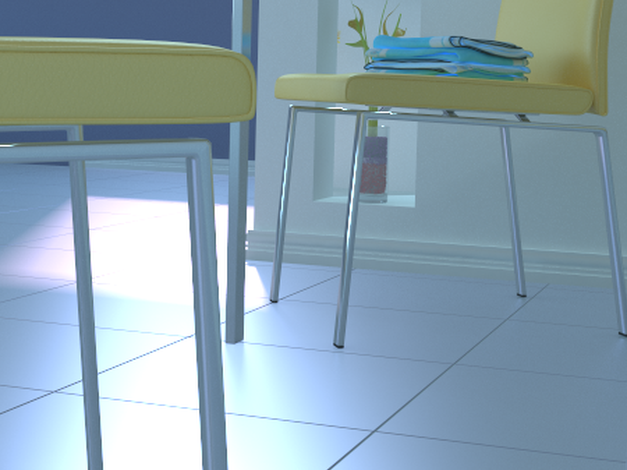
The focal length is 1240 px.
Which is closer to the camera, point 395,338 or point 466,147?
point 395,338

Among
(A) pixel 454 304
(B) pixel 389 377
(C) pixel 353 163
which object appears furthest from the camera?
(A) pixel 454 304

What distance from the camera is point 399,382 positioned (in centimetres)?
153

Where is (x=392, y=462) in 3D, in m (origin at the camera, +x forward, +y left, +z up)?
(1.21, -0.08, -0.22)

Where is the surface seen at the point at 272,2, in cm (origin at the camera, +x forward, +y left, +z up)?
(251, 8, 48)

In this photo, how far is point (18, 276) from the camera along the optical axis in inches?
89.6

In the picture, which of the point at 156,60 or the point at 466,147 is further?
the point at 466,147

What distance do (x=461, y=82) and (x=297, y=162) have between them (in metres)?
0.83

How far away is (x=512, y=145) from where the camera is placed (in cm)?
237

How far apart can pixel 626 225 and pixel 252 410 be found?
115 cm

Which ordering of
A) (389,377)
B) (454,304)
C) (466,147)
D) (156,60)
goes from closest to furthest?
(156,60), (389,377), (454,304), (466,147)

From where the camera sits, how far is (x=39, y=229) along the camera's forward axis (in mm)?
3000

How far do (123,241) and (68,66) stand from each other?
2187 millimetres

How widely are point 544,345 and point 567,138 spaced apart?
66cm

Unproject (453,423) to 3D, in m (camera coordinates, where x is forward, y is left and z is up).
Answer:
(1.36, -0.15, -0.20)

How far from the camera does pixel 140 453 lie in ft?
4.00

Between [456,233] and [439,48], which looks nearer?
[439,48]

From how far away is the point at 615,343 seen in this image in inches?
71.1

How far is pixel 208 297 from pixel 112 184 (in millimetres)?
3735

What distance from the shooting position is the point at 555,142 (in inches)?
92.0

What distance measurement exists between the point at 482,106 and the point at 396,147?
1.08m

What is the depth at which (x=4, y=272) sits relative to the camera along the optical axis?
91.3 inches

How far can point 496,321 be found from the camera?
1.96m
